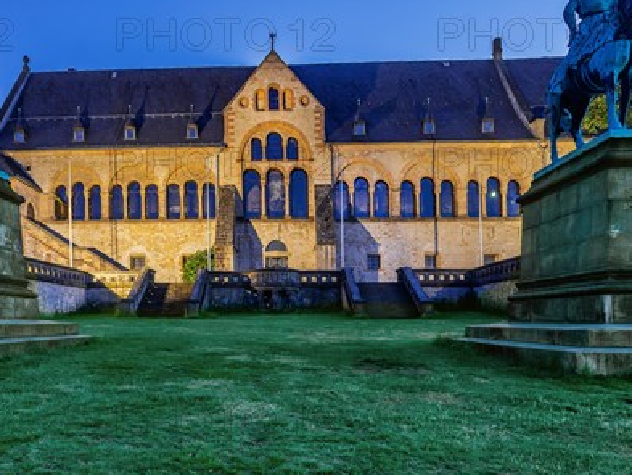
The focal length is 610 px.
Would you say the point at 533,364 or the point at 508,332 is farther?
the point at 508,332

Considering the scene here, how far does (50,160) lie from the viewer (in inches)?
1738

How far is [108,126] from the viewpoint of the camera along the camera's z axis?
152ft

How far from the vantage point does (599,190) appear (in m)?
10.6

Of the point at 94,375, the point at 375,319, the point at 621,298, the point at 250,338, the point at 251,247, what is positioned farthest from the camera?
the point at 251,247

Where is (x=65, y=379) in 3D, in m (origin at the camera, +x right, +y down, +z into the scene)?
(-3.24, 1.83, 7.76)

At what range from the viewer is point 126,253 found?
43591 millimetres

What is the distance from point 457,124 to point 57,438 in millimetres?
44597

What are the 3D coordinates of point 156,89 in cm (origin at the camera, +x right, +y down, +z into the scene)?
(-1313, -1220, 4900)

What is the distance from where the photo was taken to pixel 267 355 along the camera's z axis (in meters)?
10.7

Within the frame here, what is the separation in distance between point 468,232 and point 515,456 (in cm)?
4122

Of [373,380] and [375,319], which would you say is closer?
[373,380]

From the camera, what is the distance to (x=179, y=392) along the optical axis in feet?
22.7

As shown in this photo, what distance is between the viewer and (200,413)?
5.94 m

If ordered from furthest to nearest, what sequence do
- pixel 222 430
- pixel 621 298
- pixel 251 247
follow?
pixel 251 247
pixel 621 298
pixel 222 430

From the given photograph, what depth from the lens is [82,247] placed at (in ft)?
134

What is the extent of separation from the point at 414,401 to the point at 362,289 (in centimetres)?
2806

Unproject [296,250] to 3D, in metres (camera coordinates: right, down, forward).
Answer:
(-1.41, 0.91, 43.76)

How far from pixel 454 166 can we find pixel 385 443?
42.3 m

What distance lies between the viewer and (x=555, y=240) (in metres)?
12.2

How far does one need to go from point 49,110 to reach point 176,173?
12.4 meters

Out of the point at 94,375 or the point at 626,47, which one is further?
the point at 626,47

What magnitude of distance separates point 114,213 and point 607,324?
39971 mm
